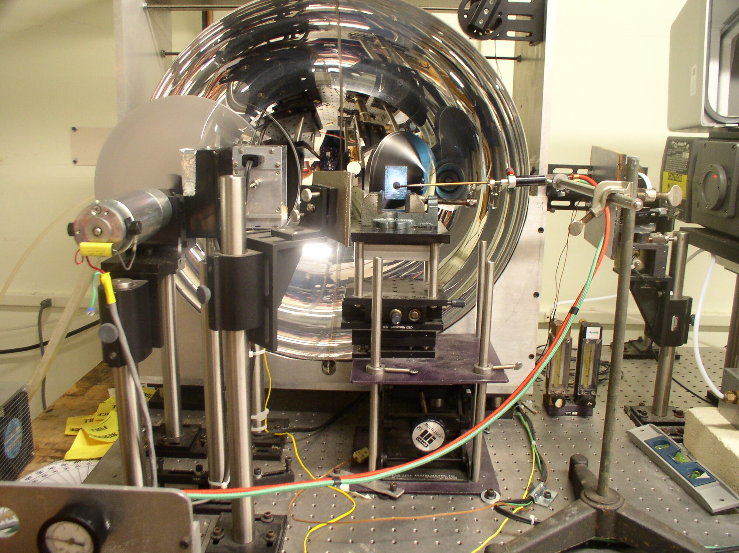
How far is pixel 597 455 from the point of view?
48.5 inches

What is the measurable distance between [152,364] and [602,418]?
3.80ft

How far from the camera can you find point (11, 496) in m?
0.67

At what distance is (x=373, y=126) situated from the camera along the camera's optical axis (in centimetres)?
140

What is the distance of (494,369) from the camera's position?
1131 millimetres

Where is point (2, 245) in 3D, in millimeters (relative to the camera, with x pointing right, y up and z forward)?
(-1238, 105, 1833)

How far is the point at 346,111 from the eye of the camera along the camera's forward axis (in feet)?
4.58

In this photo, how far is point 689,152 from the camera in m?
1.32

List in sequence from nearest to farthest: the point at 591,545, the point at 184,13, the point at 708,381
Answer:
the point at 591,545
the point at 708,381
the point at 184,13

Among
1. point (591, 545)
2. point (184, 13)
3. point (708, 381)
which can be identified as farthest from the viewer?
point (184, 13)

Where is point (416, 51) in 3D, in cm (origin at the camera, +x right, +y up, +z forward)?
(11, 53, 129)

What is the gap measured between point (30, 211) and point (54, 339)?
60cm

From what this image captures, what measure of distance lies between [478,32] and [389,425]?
3.03 feet

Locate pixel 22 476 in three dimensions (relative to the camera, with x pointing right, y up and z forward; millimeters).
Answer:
(-715, -413, 1121)

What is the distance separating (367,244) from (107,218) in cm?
60

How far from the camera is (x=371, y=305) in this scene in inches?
43.7

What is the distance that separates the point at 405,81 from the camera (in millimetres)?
1364

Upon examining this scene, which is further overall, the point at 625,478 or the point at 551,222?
the point at 551,222

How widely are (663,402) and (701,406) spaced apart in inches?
6.0

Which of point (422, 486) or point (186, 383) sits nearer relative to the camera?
point (422, 486)

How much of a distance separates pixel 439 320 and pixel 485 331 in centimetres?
12

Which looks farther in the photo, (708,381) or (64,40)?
(64,40)

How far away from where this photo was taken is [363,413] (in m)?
1.42
